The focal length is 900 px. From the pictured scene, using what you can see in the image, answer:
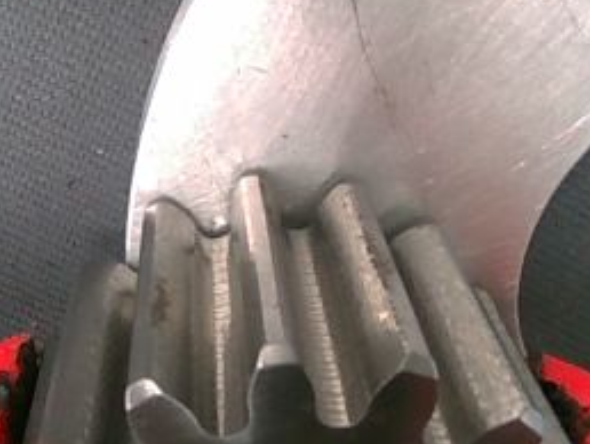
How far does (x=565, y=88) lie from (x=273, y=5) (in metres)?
0.03

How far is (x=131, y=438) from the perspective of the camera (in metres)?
0.07

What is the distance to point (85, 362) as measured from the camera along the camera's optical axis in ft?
0.26

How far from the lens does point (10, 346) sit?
9.0cm

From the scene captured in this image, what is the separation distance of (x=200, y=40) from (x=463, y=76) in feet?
0.09

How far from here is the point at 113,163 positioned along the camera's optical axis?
0.10m

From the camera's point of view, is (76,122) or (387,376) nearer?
(387,376)

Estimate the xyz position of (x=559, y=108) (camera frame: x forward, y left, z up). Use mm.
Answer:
(93, -26, 12)

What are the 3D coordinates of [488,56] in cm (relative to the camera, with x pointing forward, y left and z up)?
(9.0, -1.9, 1.7)

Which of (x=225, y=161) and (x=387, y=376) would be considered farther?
(x=225, y=161)

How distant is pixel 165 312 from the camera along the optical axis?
7.7cm

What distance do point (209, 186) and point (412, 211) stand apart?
2.2cm

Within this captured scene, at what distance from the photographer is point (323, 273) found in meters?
0.09

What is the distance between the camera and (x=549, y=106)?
0.306ft

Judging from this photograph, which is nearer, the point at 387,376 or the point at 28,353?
the point at 387,376

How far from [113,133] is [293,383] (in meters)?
0.04

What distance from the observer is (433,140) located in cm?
9.5

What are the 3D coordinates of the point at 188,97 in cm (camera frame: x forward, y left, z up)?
(8.9, 1.1, 1.3)

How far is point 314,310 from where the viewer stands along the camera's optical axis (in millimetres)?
80

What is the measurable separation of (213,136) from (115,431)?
0.03 meters

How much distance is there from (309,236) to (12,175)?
34 millimetres
